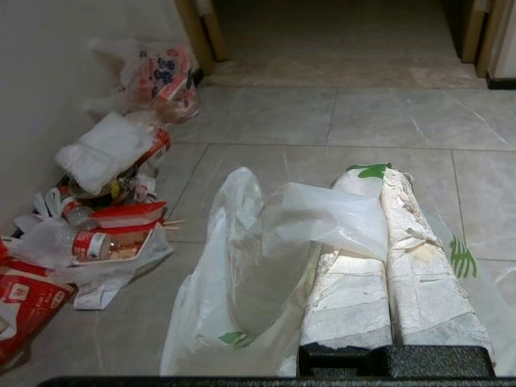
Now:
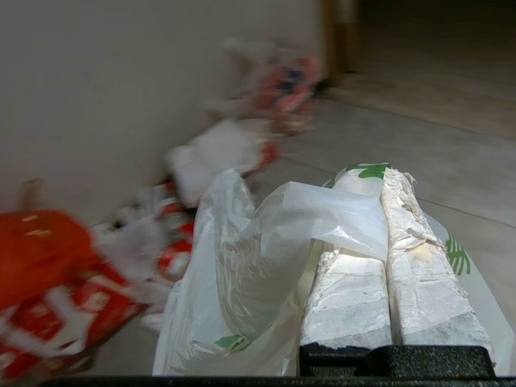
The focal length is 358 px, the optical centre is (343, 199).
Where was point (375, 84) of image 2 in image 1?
[248, 65]
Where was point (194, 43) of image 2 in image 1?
[54, 45]
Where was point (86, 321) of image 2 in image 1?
[12, 309]
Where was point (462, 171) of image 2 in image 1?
[336, 117]
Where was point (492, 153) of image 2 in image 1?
[357, 100]
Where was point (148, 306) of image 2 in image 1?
[75, 291]
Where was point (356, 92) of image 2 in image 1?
[232, 76]
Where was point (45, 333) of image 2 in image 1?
out of view
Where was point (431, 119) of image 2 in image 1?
[303, 85]
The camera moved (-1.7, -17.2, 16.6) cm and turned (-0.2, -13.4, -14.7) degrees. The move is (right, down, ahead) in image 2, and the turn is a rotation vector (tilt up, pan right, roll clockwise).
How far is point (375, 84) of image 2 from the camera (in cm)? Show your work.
In image 1: (248, 65)
Lens distortion: small
Corrected for the turn = (248, 65) rotated by (0.2, 13.4, 14.7) degrees = (369, 58)
Disparity in y = 58 - 84 = -26 px
Pixels from centre = 58 - 199 = -141 px
Depth = (focal length * move down - pixels from centre * move ahead) / disparity = (358 * (-17.2) - (-141) * 16.6) / (-26) = (-6157.6 - (-2340.6)) / (-26) = -3817 / (-26) = 146.8 cm
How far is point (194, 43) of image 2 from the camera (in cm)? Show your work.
In image 1: (54, 45)
Lens distortion: small
Corrected for the turn = (54, 45) rotated by (0.2, 13.4, 14.7) degrees = (211, 13)
Disparity in y = 13 - 43 = -30 px
Pixels from centre = 13 - 199 = -186 px
Depth = (focal length * move down - pixels from centre * move ahead) / disparity = (358 * (-17.2) - (-186) * 16.6) / (-30) = (-6157.6 - (-3087.6)) / (-30) = -3070 / (-30) = 102.3 cm
